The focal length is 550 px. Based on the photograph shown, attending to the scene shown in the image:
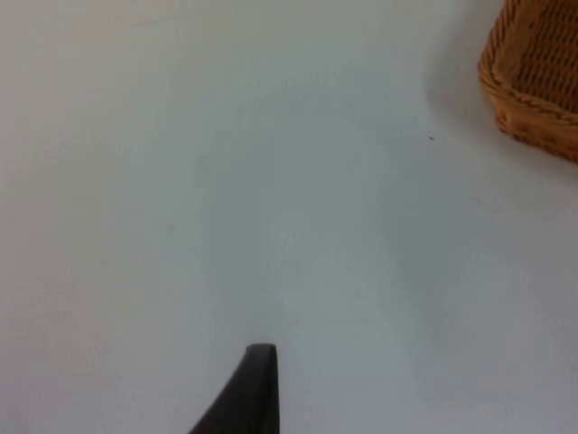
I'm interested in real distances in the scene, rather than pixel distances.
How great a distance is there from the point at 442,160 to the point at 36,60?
33.6cm

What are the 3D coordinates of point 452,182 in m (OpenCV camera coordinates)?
(0.122, -0.035, 0.427)

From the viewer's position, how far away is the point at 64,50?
45.8cm

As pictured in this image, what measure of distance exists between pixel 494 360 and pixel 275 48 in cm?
29.8

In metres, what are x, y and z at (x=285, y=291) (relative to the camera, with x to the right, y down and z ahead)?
(-0.005, 0.045, 0.388)

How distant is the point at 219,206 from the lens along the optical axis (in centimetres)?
41.1

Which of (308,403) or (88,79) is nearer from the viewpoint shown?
(308,403)

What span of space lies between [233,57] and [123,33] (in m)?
0.095

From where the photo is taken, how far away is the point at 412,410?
1.184ft

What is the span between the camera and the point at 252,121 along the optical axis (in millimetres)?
441

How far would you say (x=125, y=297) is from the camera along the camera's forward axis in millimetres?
381

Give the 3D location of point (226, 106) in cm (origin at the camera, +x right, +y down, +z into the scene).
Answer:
(-5.3, -9.7, 44.5)

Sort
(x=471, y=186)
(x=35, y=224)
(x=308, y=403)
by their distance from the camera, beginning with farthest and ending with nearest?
1. (x=471, y=186)
2. (x=35, y=224)
3. (x=308, y=403)

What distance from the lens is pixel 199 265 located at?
15.45 inches

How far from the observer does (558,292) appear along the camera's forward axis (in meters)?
0.396

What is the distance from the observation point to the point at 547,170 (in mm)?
434

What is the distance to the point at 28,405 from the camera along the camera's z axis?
1.154 feet

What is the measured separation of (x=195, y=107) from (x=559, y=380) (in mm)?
330

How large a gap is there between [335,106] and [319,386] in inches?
8.67

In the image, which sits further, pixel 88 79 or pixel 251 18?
pixel 251 18

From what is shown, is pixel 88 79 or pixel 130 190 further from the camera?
pixel 88 79

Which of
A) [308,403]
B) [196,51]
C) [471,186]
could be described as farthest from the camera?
[196,51]

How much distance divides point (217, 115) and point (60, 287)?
17.4cm
